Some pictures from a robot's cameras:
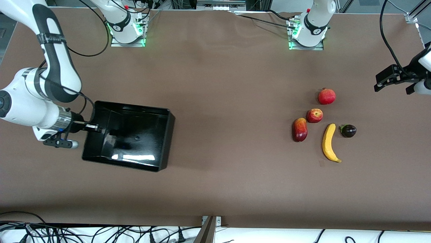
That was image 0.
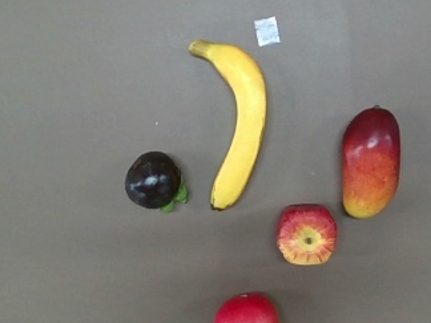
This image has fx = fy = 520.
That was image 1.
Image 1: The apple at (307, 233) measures 2.5 inches across.
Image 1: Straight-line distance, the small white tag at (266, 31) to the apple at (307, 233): 9.0 inches.
